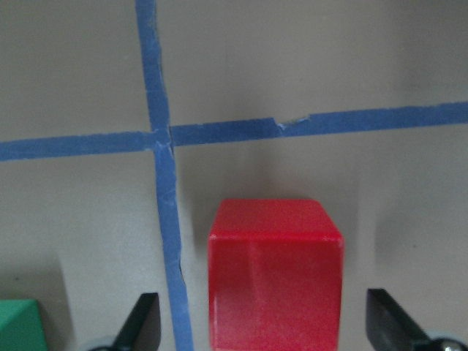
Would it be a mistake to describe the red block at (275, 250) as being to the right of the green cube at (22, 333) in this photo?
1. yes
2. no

2

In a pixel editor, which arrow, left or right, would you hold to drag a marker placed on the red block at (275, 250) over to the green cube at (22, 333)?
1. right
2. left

2

